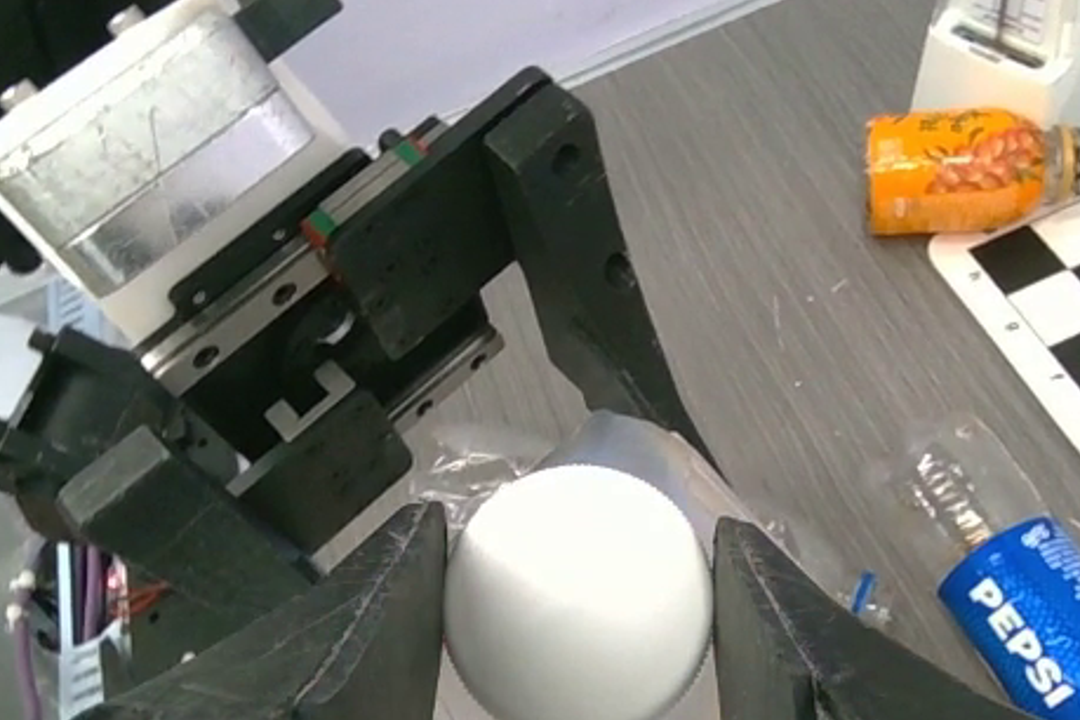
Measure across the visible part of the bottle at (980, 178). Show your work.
True size ≈ 6.2 cm
Opposite edges: (977, 109), (983, 231)
Apparent size = √((983 − 977)² + (231 − 109)²) = 122 px
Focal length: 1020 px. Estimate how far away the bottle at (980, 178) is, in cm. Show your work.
Depth = focal length × true size / apparent size = 1020 × 6.2 / 122 = 51.8 cm
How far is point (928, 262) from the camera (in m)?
0.557
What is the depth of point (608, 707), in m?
0.143
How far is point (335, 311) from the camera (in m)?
0.238
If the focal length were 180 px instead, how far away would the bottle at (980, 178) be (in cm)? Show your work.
Depth = focal length × true size / apparent size = 180 × 6.2 / 122 = 9.1 cm
